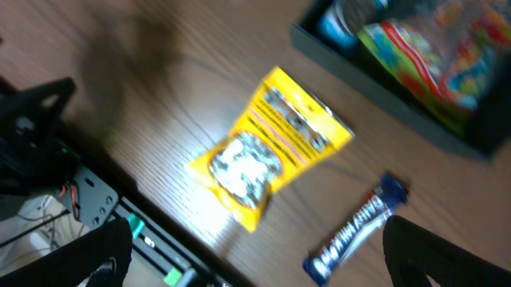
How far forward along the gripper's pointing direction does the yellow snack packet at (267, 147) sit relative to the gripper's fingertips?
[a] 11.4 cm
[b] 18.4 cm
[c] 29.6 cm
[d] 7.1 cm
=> b
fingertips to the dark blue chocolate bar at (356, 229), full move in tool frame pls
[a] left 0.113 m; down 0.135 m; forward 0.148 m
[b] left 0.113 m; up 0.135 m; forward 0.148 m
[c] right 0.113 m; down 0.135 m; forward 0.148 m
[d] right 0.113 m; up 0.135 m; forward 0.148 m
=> c
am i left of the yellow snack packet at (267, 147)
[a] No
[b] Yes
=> b
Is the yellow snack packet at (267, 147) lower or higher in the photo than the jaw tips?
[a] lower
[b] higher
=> b
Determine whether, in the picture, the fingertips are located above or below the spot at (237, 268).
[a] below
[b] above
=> b
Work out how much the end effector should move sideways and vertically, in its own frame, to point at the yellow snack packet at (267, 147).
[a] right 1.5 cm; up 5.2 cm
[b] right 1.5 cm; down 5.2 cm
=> b
